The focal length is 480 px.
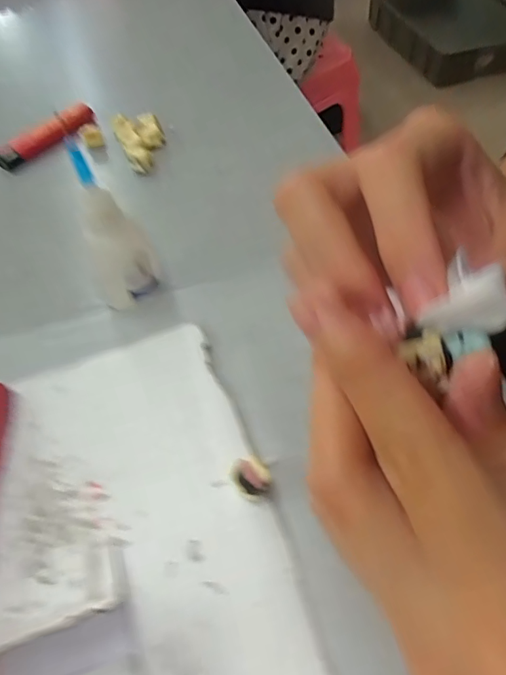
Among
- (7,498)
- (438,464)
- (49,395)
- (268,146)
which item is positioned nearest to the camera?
(438,464)

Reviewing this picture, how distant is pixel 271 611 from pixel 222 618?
1.8 cm

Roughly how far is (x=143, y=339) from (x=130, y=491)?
0.078 metres

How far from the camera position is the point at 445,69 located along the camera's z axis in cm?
170.2

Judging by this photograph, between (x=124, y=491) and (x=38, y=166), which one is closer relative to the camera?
(x=124, y=491)

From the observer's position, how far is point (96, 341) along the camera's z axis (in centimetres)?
25.6

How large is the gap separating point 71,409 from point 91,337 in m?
0.045

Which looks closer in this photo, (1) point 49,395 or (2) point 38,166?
(1) point 49,395

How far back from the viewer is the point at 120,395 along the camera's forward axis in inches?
9.23

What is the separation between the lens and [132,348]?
24.8 cm

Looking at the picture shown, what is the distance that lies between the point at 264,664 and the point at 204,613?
0.028 metres

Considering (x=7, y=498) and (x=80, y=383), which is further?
(x=80, y=383)

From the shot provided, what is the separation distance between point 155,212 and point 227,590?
0.220 metres

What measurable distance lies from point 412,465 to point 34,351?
218 mm

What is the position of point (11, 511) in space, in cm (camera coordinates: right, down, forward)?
(-10.2, 7.4, 20.5)

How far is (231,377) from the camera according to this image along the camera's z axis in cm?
23.7

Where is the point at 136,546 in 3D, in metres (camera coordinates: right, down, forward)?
(-0.047, 0.085, 0.193)

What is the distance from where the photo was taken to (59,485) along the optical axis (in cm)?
21.1

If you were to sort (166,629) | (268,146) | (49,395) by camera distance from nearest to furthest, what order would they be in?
1. (166,629)
2. (49,395)
3. (268,146)

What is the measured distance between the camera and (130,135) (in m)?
0.343

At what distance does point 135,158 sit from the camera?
0.332 meters

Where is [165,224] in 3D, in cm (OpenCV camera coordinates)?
(-5.4, -6.9, 29.8)

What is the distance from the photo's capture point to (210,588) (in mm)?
183
